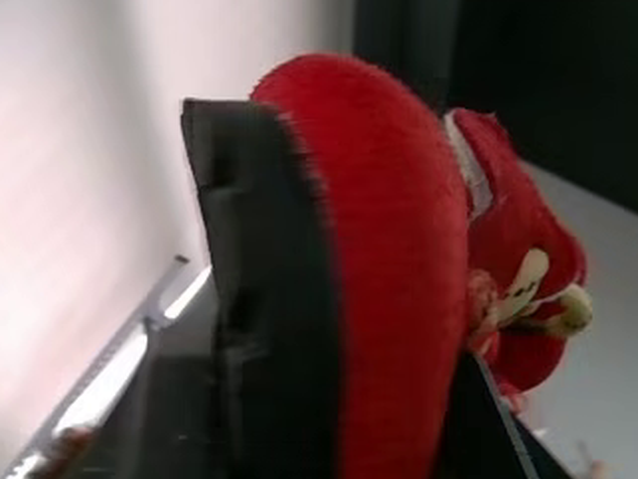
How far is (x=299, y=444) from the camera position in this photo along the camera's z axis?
0.065m

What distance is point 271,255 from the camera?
66mm

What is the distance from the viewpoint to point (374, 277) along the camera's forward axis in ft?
0.214

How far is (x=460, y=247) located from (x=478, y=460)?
0.058 ft

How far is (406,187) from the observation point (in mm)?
67

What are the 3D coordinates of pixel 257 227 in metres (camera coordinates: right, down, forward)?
(-0.005, -0.001, 0.068)

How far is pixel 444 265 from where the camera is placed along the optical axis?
66 millimetres

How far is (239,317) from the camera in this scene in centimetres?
6.6

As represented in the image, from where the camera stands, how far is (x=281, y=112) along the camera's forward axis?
0.245 feet

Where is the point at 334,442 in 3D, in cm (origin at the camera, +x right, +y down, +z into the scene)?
(0.1, 1.7, 6.5)

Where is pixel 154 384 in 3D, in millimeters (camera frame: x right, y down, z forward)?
(-15, 13, 70)

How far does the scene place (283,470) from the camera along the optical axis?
0.211ft

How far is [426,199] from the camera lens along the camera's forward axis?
6.7 cm
